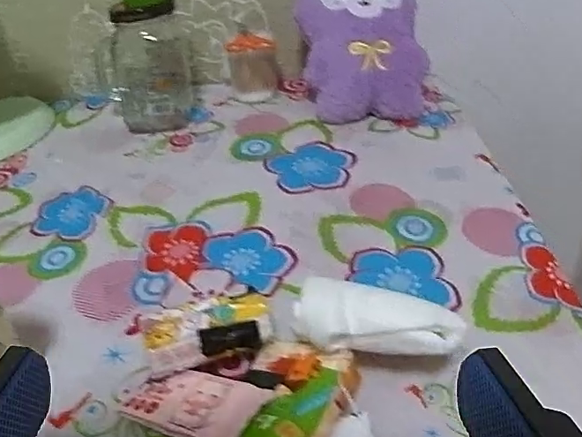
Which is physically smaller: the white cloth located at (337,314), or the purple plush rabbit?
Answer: white cloth
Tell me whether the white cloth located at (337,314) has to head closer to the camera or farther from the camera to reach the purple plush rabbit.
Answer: farther
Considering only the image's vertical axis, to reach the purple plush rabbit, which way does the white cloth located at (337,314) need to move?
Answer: up
